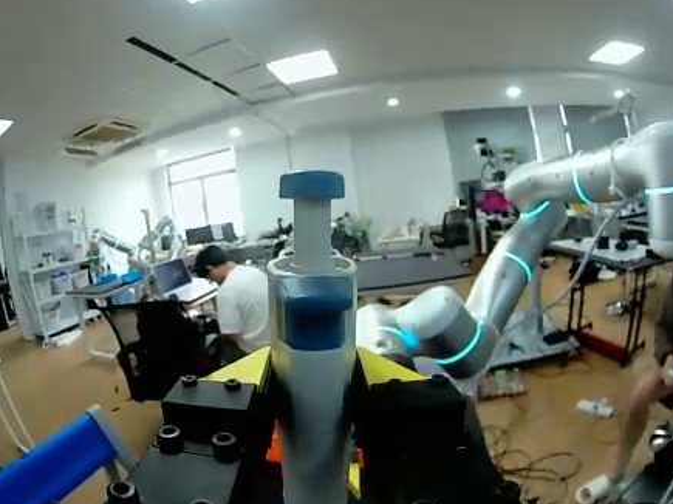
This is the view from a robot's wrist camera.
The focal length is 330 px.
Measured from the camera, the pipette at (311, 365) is 78 mm away.
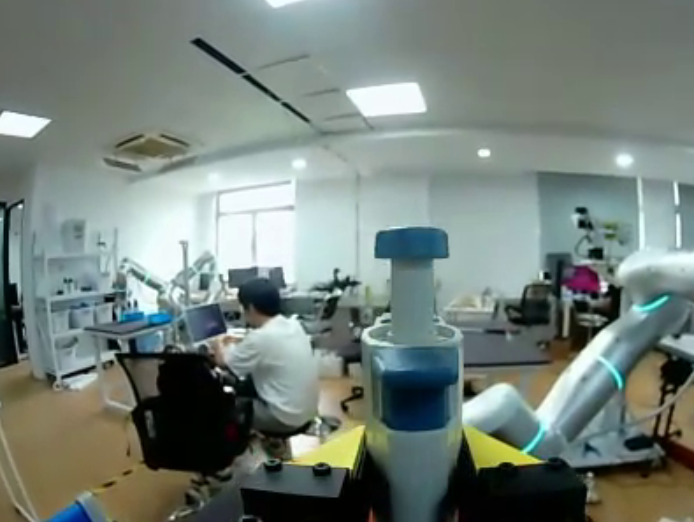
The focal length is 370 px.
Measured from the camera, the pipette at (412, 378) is 74 mm away.
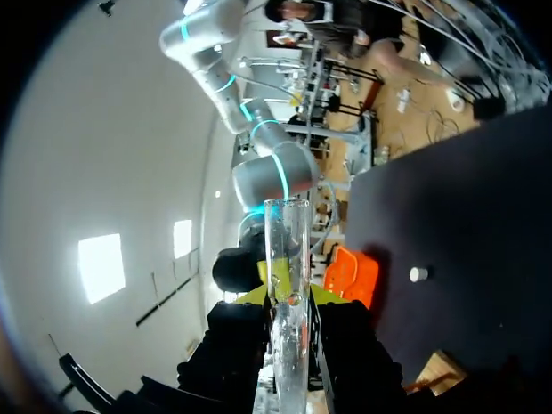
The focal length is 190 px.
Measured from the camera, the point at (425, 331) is 173 mm away.
